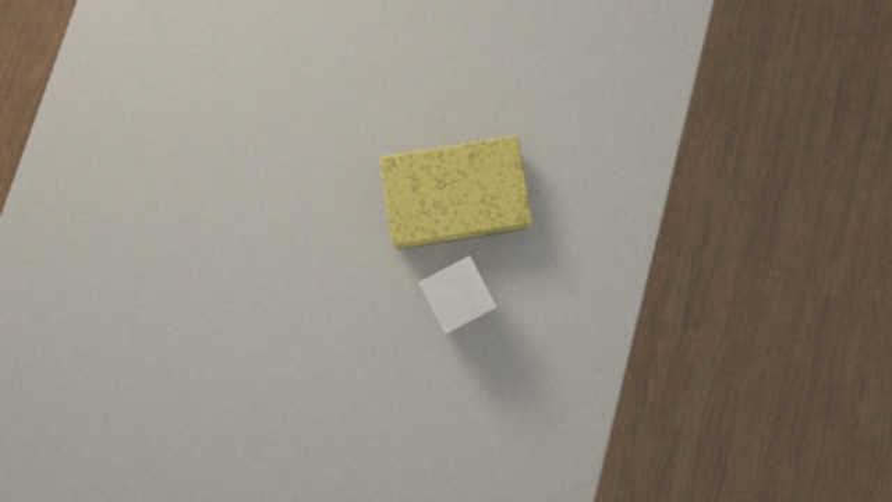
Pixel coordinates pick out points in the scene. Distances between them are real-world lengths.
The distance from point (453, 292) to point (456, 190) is 0.084 metres.
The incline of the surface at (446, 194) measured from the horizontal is 0 degrees.
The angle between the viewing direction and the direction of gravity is 6 degrees.
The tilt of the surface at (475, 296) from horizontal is 0 degrees.
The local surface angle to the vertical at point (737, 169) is 90 degrees.
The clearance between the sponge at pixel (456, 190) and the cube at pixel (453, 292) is 0.018 metres.
